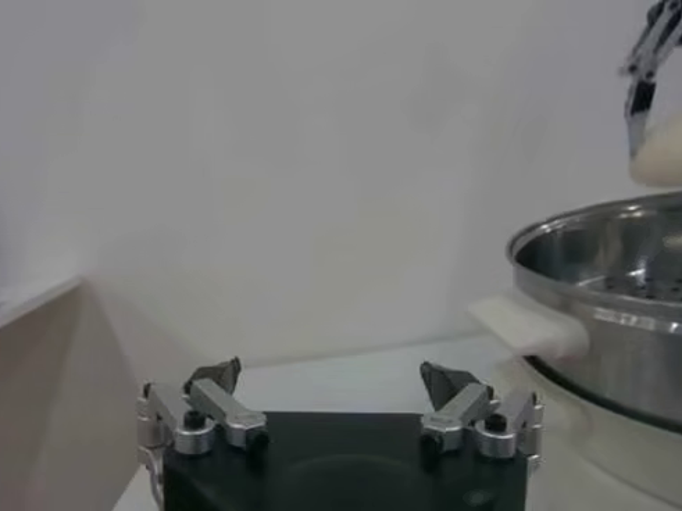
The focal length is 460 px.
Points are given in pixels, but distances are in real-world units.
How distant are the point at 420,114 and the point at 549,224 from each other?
0.944ft

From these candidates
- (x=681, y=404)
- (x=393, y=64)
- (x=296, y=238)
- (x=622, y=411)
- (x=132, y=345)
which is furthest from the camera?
(x=132, y=345)

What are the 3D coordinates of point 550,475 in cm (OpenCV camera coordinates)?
(16.0, 16.8, 35.6)

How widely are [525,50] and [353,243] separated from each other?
34.7 cm

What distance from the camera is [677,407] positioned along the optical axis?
244 millimetres

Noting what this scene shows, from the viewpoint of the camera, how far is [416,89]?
25.37 inches

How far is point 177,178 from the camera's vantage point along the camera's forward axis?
693 mm

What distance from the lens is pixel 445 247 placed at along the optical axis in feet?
2.25

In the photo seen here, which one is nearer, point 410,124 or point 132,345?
point 410,124

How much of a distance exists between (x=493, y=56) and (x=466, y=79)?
45 millimetres

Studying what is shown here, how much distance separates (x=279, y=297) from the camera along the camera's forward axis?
2.359 ft

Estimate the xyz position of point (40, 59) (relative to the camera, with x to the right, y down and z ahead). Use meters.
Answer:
(-0.459, -0.300, 0.671)

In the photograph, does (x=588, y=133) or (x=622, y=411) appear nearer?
(x=622, y=411)

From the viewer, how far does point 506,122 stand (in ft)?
2.12

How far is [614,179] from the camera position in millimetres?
650

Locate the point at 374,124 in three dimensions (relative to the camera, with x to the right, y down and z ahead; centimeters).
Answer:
(4.6, -18.6, 65.7)

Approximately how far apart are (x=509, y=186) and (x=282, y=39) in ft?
1.25

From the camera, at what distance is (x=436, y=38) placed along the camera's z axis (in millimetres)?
630

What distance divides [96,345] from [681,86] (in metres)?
0.95

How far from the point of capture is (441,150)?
0.66 metres

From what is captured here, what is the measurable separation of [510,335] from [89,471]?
85.5cm

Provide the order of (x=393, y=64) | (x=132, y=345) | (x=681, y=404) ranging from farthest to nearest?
1. (x=132, y=345)
2. (x=393, y=64)
3. (x=681, y=404)
